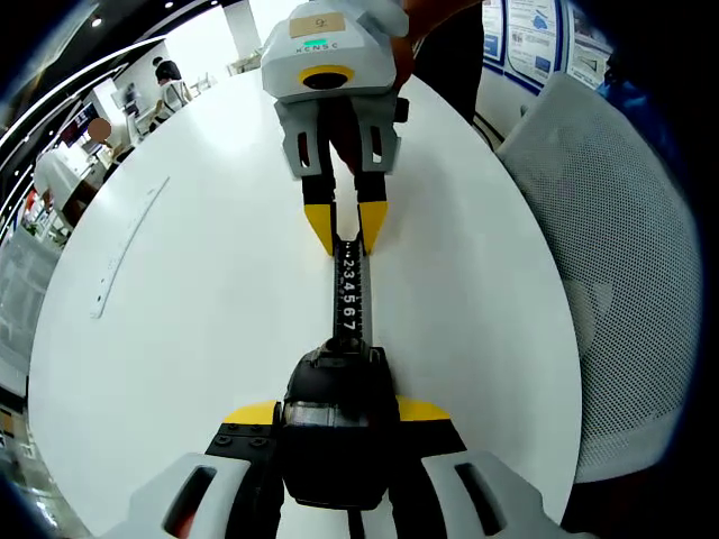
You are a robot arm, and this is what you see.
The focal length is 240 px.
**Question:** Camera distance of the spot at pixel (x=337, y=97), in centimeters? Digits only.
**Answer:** 13.5

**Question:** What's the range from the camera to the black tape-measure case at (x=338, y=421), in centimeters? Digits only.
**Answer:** 7.3

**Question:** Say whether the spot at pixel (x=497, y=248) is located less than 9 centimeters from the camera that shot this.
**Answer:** Nope

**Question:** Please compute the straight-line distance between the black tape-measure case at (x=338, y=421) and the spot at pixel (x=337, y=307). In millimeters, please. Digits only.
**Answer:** 108

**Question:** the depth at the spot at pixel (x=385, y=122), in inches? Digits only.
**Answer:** 5.5

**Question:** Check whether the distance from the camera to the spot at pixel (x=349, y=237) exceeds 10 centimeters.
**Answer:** Yep

